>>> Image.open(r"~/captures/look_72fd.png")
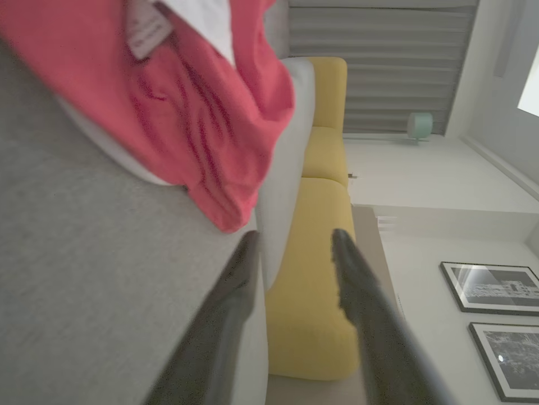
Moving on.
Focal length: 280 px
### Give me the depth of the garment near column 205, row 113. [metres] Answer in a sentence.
Looking through the camera, the garment near column 205, row 113 is about 0.17 m away.

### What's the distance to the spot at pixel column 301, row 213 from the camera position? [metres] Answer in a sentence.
The camera sees the spot at pixel column 301, row 213 at a depth of 1.43 m.

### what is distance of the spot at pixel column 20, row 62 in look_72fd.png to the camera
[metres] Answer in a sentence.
The distance from the camera to the spot at pixel column 20, row 62 in look_72fd.png is 0.10 m.

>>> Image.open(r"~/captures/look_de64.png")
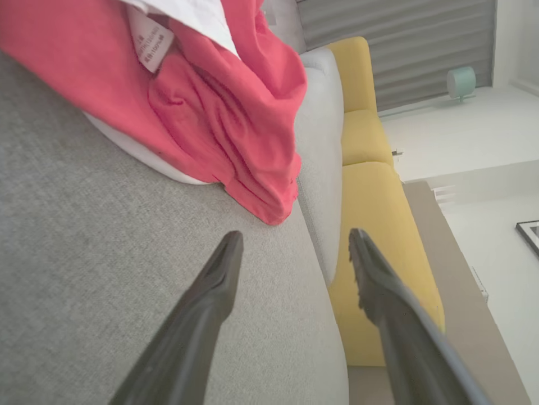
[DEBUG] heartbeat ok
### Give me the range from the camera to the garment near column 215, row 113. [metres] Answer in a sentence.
The estimated depth of the garment near column 215, row 113 from the camera is 0.18 m.

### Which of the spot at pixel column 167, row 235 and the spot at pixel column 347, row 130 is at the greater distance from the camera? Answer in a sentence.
Measured from the camera, the farther of the spot at pixel column 167, row 235 and the spot at pixel column 347, row 130 is the spot at pixel column 347, row 130.

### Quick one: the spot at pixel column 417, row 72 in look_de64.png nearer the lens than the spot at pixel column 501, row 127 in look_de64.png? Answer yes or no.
no

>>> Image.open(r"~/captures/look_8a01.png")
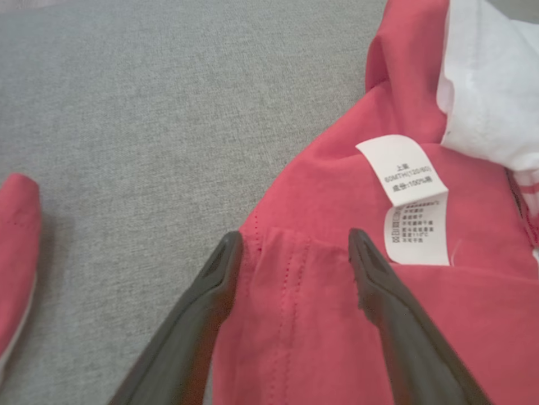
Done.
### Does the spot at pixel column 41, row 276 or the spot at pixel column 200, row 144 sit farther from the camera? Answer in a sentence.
Of the two, the spot at pixel column 41, row 276 and the spot at pixel column 200, row 144, the farther is the spot at pixel column 200, row 144.

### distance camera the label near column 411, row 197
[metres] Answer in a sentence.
In this image, the depth of the label near column 411, row 197 is roughly 0.10 m.

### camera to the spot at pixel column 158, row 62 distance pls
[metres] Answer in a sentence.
The spot at pixel column 158, row 62 lies at roughly 0.17 m from the camera.

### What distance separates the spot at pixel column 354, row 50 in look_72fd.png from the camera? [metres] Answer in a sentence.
The depth of the spot at pixel column 354, row 50 in look_72fd.png is 3.34 m.

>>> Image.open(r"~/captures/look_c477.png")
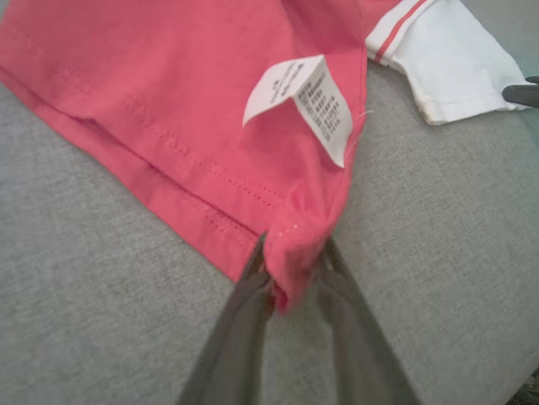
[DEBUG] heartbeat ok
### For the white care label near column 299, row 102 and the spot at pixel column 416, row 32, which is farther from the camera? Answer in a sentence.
Looking at the white care label near column 299, row 102 and the spot at pixel column 416, row 32, the one further back is the spot at pixel column 416, row 32.

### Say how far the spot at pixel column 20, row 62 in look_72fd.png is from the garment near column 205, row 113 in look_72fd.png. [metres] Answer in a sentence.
Going straight from the spot at pixel column 20, row 62 in look_72fd.png to the garment near column 205, row 113 in look_72fd.png covers 0.09 m.

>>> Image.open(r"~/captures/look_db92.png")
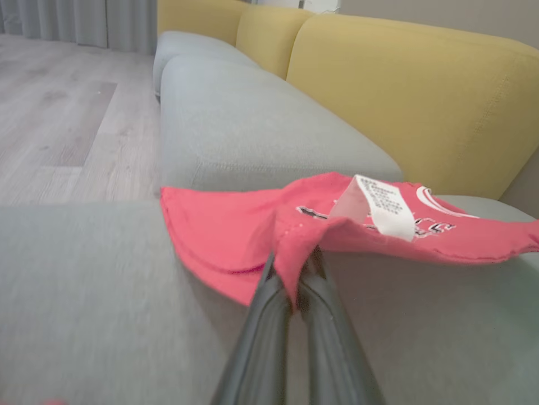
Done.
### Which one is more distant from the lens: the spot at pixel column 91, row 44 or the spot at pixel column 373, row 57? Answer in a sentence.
Given the spot at pixel column 91, row 44 and the spot at pixel column 373, row 57, the farther one from the lens is the spot at pixel column 91, row 44.

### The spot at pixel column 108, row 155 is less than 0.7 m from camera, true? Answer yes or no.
no

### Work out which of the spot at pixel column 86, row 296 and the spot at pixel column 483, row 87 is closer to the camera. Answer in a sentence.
Of the spot at pixel column 86, row 296 and the spot at pixel column 483, row 87, nearest the camera position is the spot at pixel column 86, row 296.

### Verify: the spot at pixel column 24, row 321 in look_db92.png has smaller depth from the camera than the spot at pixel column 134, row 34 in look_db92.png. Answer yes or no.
yes

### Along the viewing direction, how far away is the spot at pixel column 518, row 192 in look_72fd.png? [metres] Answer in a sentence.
By my estimate, the spot at pixel column 518, row 192 in look_72fd.png is 2.18 m from the camera.

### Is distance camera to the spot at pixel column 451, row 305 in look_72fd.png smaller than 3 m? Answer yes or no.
yes

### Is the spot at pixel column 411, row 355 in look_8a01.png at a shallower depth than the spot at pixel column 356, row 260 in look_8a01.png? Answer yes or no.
yes

